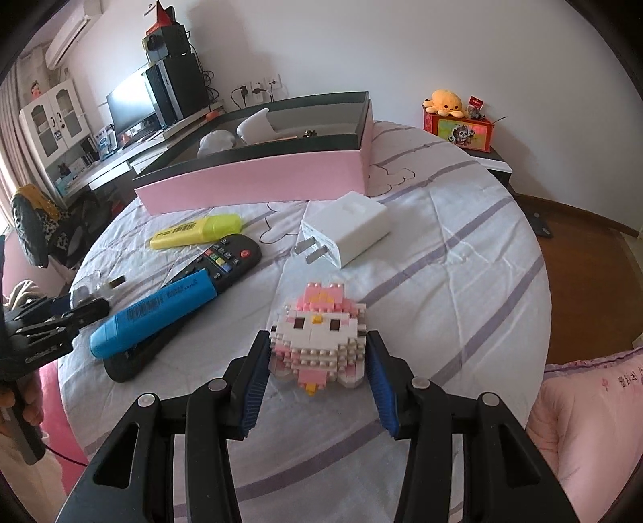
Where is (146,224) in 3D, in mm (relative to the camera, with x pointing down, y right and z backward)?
(-65, -213, -254)

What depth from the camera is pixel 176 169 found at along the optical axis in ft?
0.69

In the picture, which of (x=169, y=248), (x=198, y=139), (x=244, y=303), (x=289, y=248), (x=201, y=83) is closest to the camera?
(x=244, y=303)

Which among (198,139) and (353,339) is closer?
(353,339)

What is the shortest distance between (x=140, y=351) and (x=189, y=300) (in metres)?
0.05

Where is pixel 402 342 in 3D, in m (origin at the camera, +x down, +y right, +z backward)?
(0.033, 0.043, -0.115)

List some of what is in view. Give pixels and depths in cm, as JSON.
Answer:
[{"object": "white charger", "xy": [345, 229], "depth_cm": 14.7}, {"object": "box", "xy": [256, 177], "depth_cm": 20.4}]

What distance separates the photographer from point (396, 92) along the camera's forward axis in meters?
0.93

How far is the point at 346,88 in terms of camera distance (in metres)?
0.97

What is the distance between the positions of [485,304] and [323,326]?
94 mm

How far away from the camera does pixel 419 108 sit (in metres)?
0.96

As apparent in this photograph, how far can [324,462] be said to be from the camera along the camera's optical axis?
0.08 meters

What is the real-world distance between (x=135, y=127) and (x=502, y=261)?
1.99 meters

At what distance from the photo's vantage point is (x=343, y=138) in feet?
0.54

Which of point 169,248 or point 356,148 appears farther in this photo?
point 169,248

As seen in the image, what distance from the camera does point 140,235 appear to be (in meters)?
0.24

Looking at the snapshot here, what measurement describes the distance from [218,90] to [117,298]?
1.42 meters

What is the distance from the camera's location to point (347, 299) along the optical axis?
0.13m
